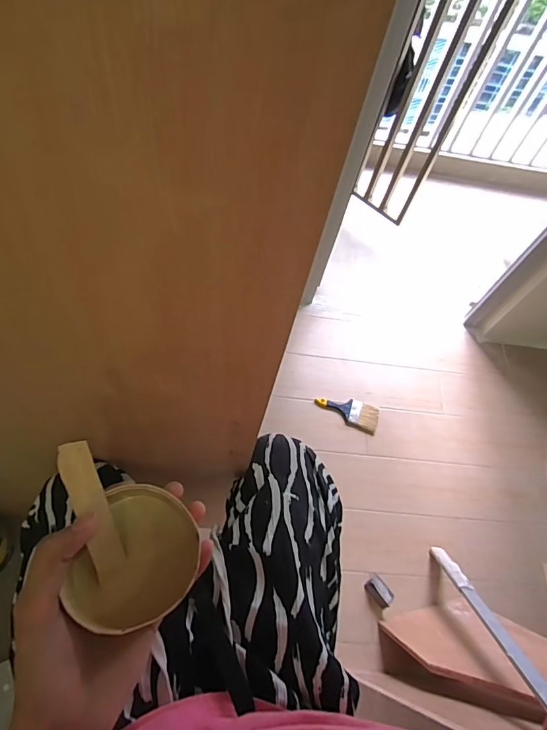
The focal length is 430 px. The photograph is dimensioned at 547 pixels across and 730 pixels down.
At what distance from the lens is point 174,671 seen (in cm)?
48.2

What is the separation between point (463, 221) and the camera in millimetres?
1776

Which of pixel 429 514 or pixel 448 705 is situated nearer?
pixel 448 705

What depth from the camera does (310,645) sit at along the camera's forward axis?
0.499 metres

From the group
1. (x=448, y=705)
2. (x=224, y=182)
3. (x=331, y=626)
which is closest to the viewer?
(x=224, y=182)

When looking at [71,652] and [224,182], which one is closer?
[224,182]

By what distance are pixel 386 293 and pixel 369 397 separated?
64.1 centimetres

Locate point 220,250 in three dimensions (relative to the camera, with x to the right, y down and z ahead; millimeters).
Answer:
(-29, -63, 233)

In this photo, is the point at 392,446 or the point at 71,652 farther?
the point at 392,446

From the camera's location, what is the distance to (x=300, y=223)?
21.2 cm

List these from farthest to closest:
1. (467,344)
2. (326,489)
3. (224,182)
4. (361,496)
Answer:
(467,344)
(361,496)
(326,489)
(224,182)

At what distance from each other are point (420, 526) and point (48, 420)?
1.195 m

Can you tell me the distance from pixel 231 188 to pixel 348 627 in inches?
55.80

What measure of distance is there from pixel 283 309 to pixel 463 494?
4.936 feet

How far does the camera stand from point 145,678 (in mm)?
471

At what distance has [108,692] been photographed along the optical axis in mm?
253

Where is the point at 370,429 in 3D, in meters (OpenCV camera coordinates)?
(0.358, 0.237, 1.564)

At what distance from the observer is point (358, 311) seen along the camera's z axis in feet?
6.776

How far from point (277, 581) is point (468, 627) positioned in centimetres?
92.4

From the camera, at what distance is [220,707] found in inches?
18.49

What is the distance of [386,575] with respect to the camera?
1.349m

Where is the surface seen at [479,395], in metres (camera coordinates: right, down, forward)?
(0.789, 0.117, 1.626)

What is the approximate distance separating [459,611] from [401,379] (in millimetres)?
797
